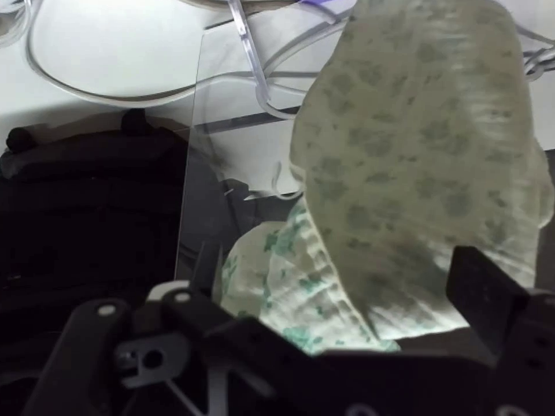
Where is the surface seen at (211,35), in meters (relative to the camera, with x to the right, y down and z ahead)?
(-0.077, -0.202, 0.495)

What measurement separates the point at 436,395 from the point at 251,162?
1.925ft

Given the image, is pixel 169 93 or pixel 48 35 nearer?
pixel 48 35

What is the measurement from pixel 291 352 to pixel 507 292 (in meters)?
0.078

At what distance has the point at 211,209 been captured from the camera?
609 mm

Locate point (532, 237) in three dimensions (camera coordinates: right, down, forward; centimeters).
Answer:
(10.4, 1.2, 17.9)

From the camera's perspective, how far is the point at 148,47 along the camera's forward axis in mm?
498

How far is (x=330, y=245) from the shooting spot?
195 mm

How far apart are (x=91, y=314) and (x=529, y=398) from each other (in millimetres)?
93

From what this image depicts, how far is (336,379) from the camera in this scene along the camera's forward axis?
77 millimetres

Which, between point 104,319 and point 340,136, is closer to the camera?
point 104,319

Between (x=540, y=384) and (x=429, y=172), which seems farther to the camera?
(x=429, y=172)

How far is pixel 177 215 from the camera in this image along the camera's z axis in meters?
0.562

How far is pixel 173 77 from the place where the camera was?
0.533 meters

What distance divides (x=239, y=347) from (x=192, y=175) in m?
0.513

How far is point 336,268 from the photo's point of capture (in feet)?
0.612

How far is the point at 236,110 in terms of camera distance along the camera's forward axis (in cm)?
57.9

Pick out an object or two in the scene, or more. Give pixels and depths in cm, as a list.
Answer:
- towel [418,145]: 21.8 cm
